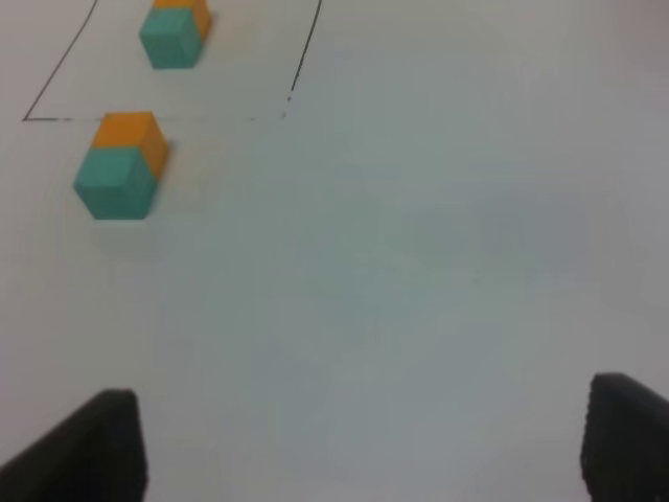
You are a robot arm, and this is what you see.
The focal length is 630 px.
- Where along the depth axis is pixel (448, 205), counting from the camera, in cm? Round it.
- Depth: 46 centimeters.
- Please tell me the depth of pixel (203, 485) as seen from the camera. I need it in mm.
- It's about 356 millimeters away.
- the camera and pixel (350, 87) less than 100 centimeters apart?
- Yes
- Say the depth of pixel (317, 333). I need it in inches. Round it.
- Its depth is about 16 inches.
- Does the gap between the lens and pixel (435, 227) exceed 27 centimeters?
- Yes
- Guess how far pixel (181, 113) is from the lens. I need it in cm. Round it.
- Estimated at 57 centimeters.
